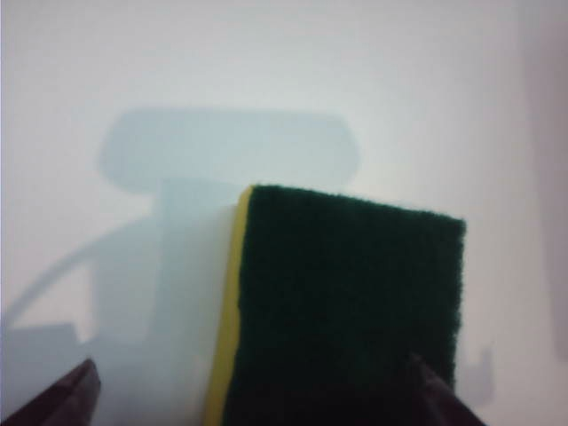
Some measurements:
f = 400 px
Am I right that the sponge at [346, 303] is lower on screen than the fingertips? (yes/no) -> no
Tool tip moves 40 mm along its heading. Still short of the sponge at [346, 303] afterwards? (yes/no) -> no
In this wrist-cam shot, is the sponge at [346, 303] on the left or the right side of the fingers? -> right
